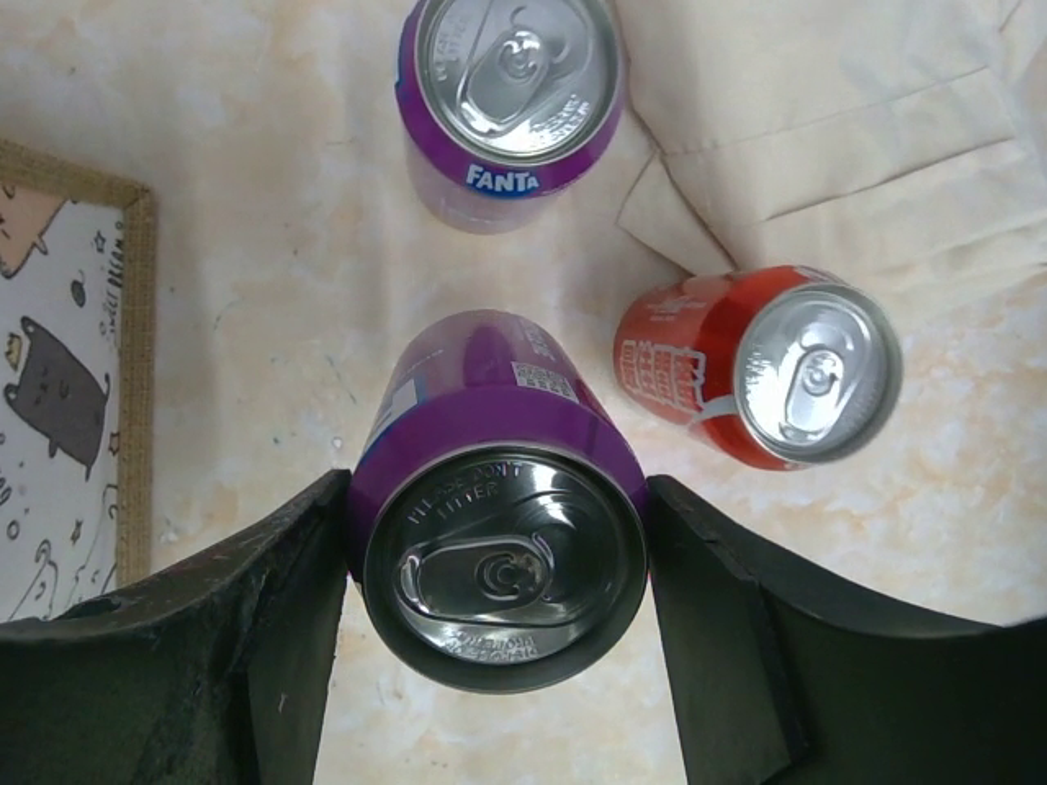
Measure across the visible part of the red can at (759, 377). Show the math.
True size: about 6.0 cm
Opposite edges: (747, 274), (771, 469)
Size in the image = sqrt((771 - 747)^2 + (469 - 274)^2) = 196 px
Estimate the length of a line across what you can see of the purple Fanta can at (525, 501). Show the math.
True size: about 5.7 cm
Opposite edges: (349, 501), (643, 501)
Size in the image = 643 - 349 = 294 px
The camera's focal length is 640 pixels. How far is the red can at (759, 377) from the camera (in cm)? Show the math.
Depth = focal length * true size / size in the image = 640 * 6.0 / 196 = 19.6 cm
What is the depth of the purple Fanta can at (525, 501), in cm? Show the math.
Depth = focal length * true size / size in the image = 640 * 5.7 / 294 = 12.4 cm
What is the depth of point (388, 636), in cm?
12.2
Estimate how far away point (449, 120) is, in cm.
16.5
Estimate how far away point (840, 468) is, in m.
0.32
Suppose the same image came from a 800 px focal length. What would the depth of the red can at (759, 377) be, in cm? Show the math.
Depth = focal length * true size / size in the image = 800 * 6.0 / 196 = 24.5 cm
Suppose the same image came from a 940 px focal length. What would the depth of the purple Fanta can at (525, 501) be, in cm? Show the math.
Depth = focal length * true size / size in the image = 940 * 5.7 / 294 = 18.2 cm
